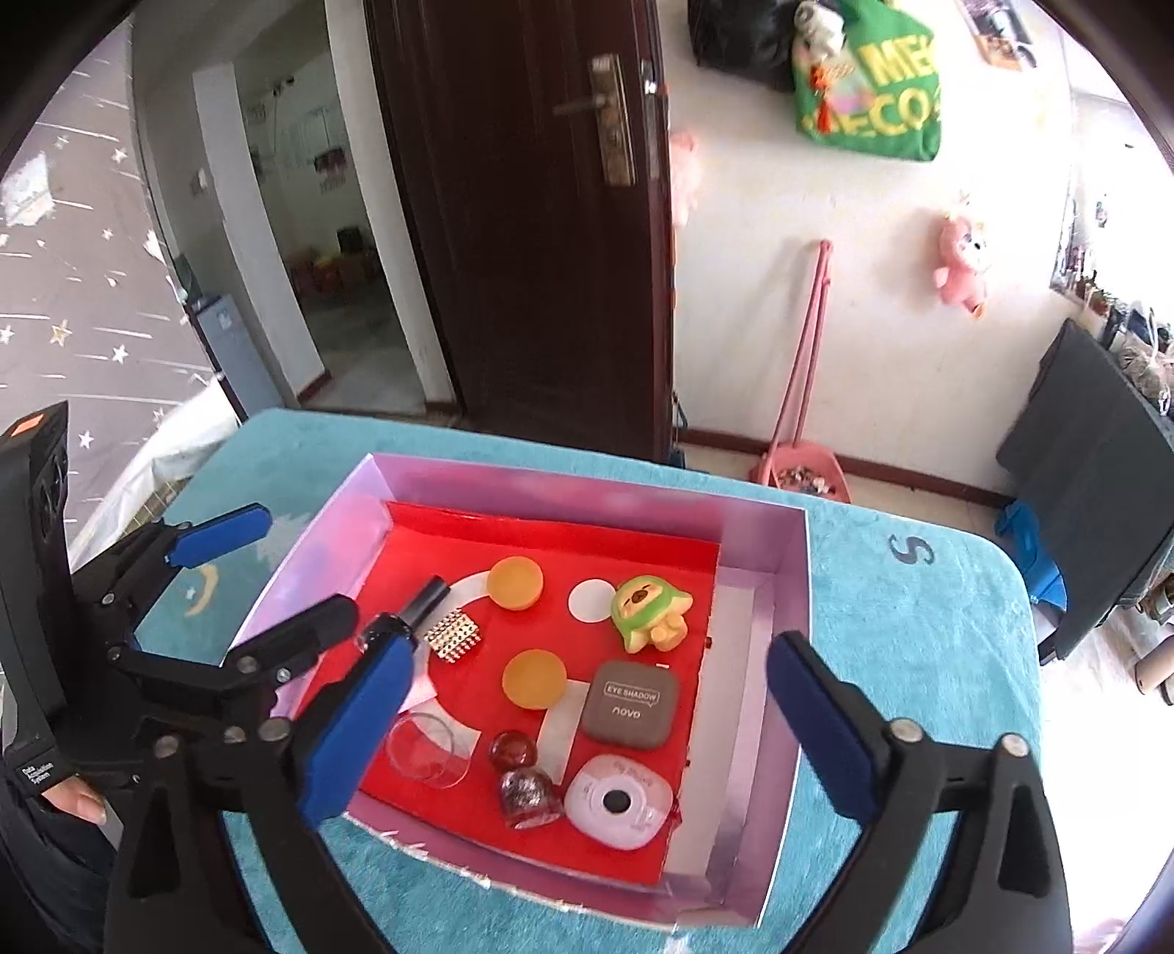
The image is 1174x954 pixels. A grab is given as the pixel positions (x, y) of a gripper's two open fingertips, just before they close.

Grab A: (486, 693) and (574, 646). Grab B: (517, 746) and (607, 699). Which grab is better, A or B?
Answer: A

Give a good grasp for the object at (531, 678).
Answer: [[495, 708], [580, 660]]

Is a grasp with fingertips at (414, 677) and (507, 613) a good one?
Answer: Yes

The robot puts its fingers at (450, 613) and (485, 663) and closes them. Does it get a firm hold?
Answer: Yes

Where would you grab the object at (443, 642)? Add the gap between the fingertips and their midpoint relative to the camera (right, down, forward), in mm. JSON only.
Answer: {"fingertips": [[412, 676], [506, 608]], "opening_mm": 77, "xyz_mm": [-83, 86, 274]}

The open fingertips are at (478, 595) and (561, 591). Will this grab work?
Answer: Yes

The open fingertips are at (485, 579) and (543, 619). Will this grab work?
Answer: Yes

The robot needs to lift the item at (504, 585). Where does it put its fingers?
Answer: [[481, 595], [557, 586]]

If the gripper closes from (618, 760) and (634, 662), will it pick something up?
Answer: No

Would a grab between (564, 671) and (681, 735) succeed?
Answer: No

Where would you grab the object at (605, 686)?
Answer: [[583, 667], [685, 752]]

